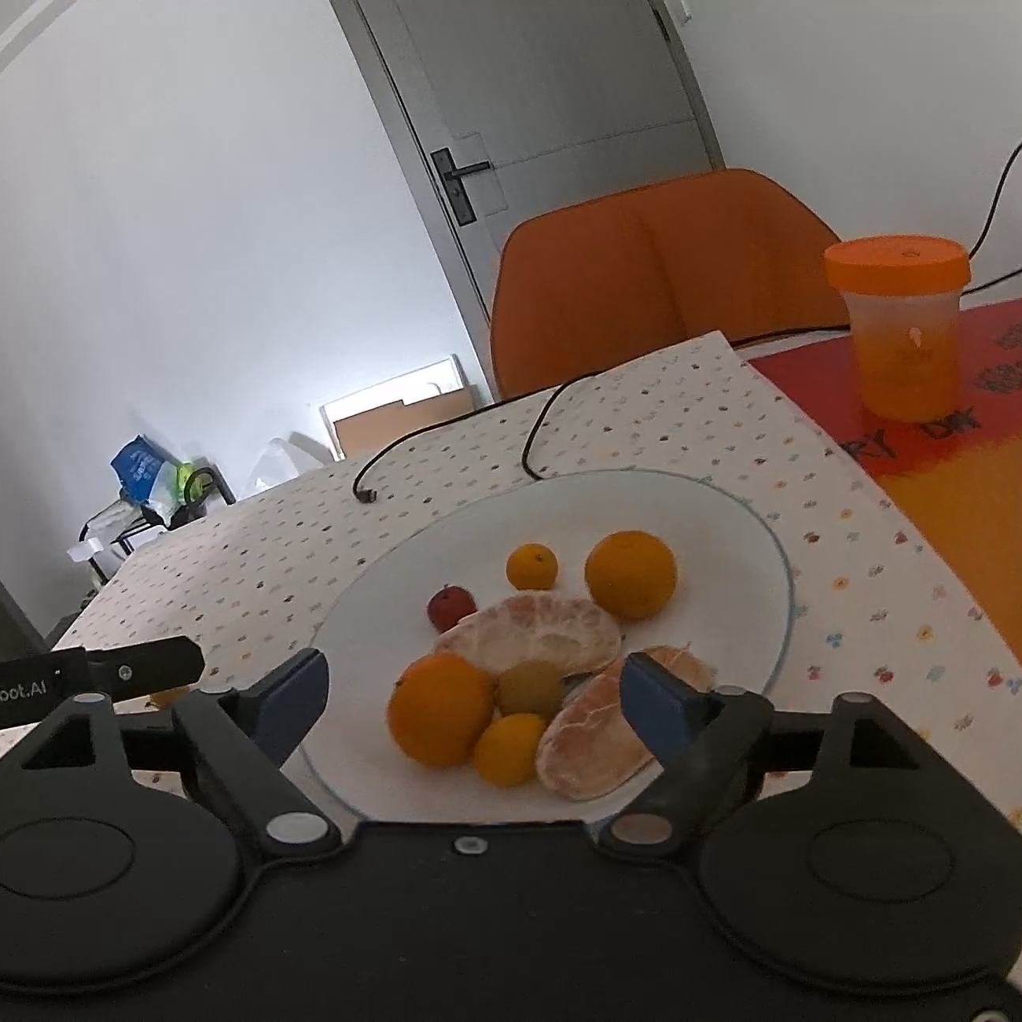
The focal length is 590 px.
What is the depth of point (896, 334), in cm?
27.2
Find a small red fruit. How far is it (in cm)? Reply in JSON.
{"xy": [451, 606], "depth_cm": 27.7}
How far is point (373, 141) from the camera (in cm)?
142.3
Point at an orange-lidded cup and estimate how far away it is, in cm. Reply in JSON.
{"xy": [903, 330], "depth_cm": 26.7}
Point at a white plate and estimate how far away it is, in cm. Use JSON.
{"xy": [715, 550], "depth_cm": 23.6}
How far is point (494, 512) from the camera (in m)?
0.318
